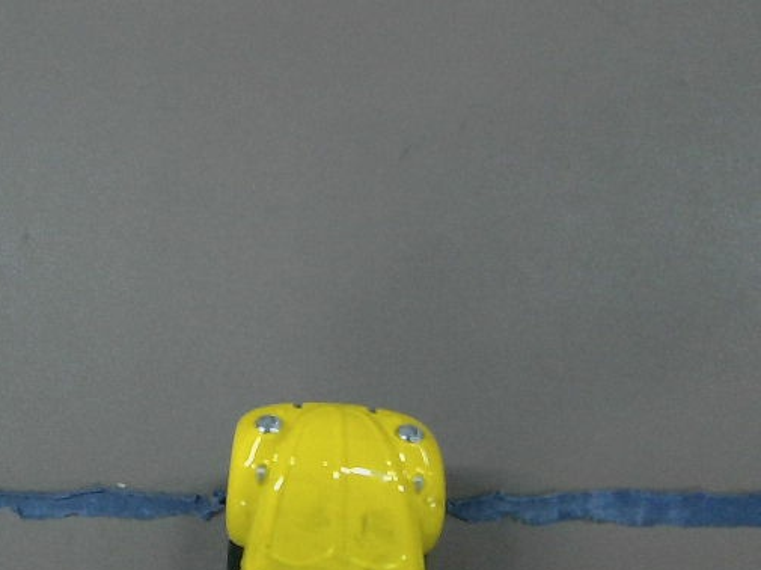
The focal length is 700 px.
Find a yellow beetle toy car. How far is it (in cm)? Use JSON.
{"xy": [336, 484], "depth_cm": 14.3}
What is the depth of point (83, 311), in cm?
22.0
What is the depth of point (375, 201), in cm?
22.4
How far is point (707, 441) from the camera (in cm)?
19.8
